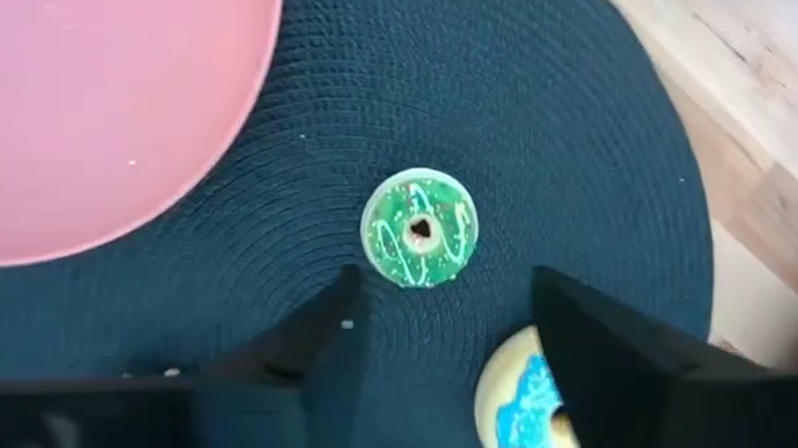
Query: Which side of the photo, top or bottom, should a crop start from so that the small green donut at (419, 232) disappears before the blue donut at (525, 397)?
Result: top
Query: If the photo is revealed on screen with an upward wipe, which of the small green donut at (419, 232) or the blue donut at (525, 397) shows up first?
Result: the blue donut
